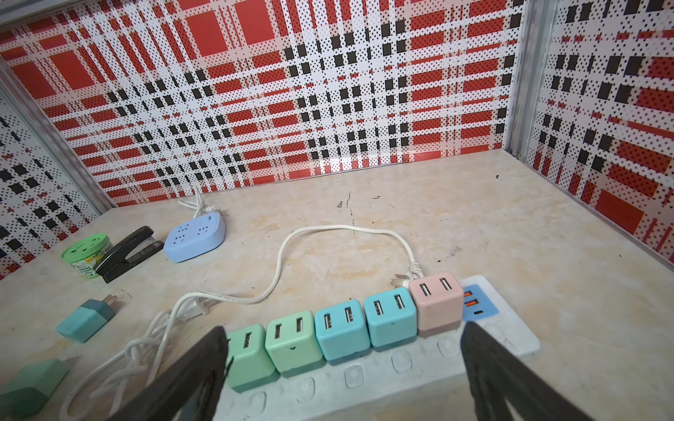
[request] Counting pixel columns from the left edge, does the teal plug at x=87, y=319 come after the middle column?
[reply] no
[request] Turn this picture upside down. Is the teal plug at x=87, y=319 then on the right or left of the white power strip at x=417, y=370?
[reply] right
[request] If a ripple spread out evenly in all directions from the camera, which object would it pass second, the teal plug at x=87, y=319 or the white power strip at x=417, y=370?
[reply] the teal plug
